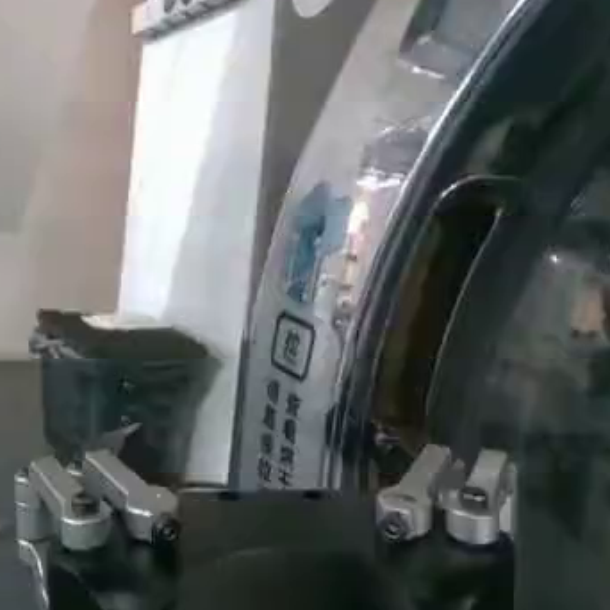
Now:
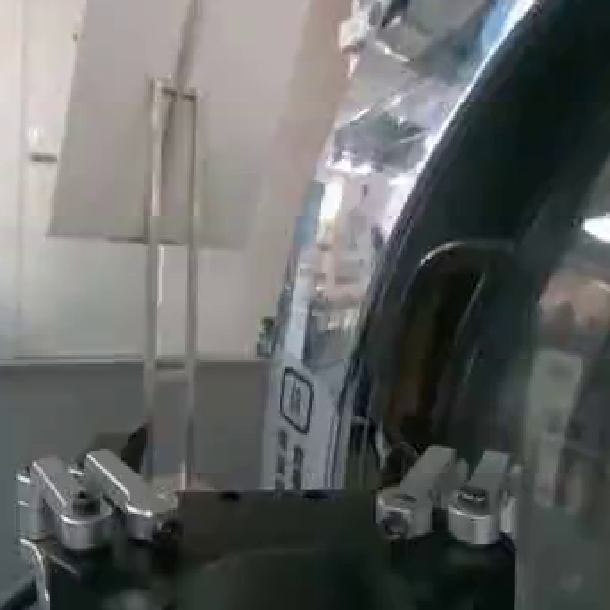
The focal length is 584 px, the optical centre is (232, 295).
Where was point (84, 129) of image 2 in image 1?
out of view
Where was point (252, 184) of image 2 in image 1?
[28, 162]
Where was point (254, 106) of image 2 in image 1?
[34, 74]
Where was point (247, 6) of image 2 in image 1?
out of view
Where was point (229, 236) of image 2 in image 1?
out of view
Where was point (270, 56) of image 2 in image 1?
[55, 22]
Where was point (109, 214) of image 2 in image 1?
out of view
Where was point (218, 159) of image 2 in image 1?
out of view
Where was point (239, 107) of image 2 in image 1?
[17, 73]
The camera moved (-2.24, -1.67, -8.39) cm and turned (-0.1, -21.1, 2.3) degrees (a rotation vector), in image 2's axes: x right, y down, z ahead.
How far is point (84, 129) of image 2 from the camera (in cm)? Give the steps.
Same point in image 1: out of view, so can't triangulate
Depth: about 129.6 cm
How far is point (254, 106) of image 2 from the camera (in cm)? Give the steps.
Same point in image 1: (34, 74)
Lens distortion: small
Without the rotation = (34, 74) rotated by (0.1, 21.1, -2.3) degrees = (248, 88)
Shift in y = 88 - 106 = -18 px
Pixels from centre = 88 - 295 = -207 px
Depth = (focal length * move down - pixels from centre * move ahead) / shift = (584 * (-1.67) - (-207) * (-8.39)) / (-18) = (-975.28 - 1736.73) / (-18) = -2712.01 / (-18) = 150.7 cm
